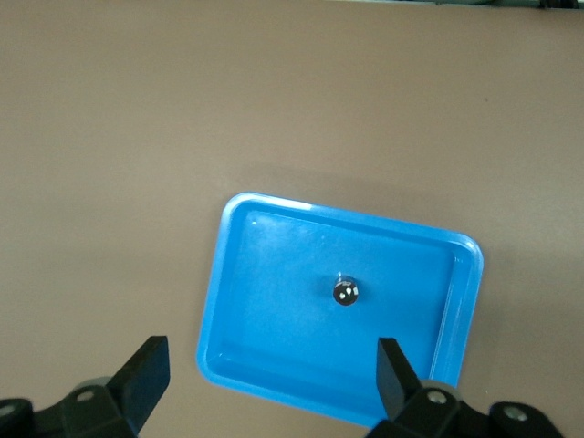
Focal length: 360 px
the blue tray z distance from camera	49 cm.
